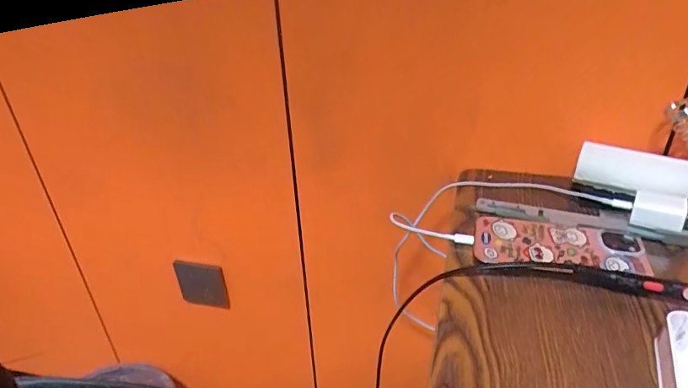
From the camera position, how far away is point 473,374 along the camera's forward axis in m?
0.307

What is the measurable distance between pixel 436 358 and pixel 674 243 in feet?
0.814

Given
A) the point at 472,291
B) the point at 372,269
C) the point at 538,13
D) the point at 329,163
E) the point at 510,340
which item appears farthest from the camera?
the point at 372,269

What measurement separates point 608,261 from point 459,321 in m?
0.140

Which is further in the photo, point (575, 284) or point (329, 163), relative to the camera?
point (329, 163)

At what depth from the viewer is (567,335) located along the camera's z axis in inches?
12.91

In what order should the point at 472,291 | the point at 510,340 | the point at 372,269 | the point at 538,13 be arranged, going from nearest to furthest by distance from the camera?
1. the point at 510,340
2. the point at 472,291
3. the point at 538,13
4. the point at 372,269

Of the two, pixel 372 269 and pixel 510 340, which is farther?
pixel 372 269

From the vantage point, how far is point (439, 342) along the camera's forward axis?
336 millimetres

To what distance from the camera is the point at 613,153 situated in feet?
1.439

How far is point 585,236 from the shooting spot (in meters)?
0.409

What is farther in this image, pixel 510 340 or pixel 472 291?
pixel 472 291

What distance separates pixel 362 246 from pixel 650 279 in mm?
414

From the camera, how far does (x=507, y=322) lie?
1.114 ft

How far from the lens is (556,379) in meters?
0.301

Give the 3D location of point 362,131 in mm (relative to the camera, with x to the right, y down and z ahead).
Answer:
(18, -59, 444)

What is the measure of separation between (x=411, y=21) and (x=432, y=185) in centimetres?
33.7

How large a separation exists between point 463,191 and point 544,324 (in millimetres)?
181

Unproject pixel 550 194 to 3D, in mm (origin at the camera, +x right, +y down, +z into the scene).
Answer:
(211, 0, 472)

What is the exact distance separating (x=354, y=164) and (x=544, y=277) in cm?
23.1

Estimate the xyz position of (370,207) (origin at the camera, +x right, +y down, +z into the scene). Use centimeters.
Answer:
(3.6, 1.8, 62.3)

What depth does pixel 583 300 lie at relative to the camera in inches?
14.15

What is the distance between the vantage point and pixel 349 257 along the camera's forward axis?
73.0cm
